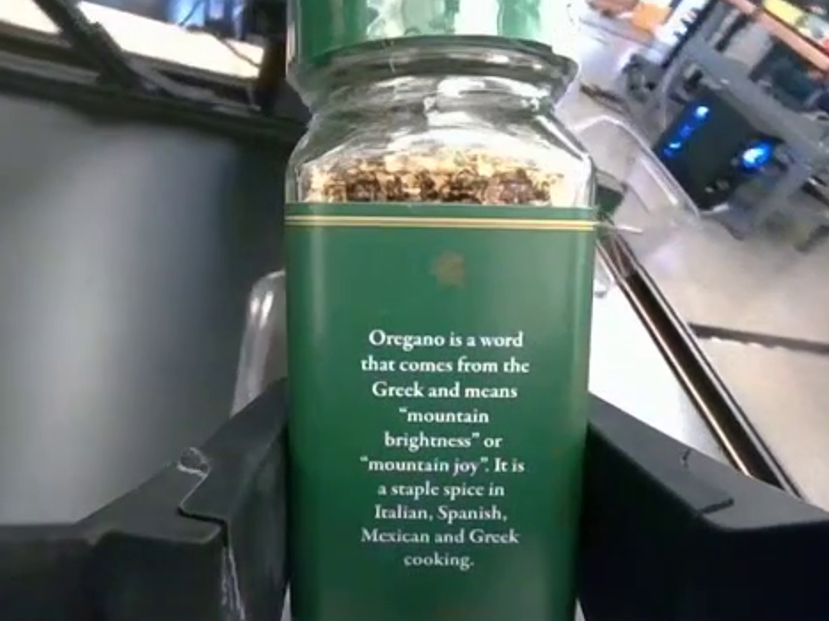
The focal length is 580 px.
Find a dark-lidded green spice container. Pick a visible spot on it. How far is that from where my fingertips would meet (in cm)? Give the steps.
Where the fingertips would meet: at (436, 407), depth ≈ 10.9 cm
Dark-lidded green spice container: at (441, 217), depth ≈ 7.3 cm
Ahead = object depth − fingertip depth = 7.3 − 10.9 = -3.6 cm
Right of the fingertips ≈ -0.3 cm
Down from the fingertips ≈ -3.0 cm
Total distance = √(ahead² + right² + down²) = √((-3.6)² + (-0.3)² + (-3.0)²) = 4.7 cm
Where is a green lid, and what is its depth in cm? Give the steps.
Pixel: (338, 20)
Edges: (292, 28), (570, 28)
Span in the image = 570 − 292 = 278 px
Physical span ≈ 3.9 cm
Distance = focal length × physical span / span in the image = 580 × 3.9 / 278 = 8.1 cm
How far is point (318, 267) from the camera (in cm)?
7.6
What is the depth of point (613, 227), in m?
0.574
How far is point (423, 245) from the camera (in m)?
0.074
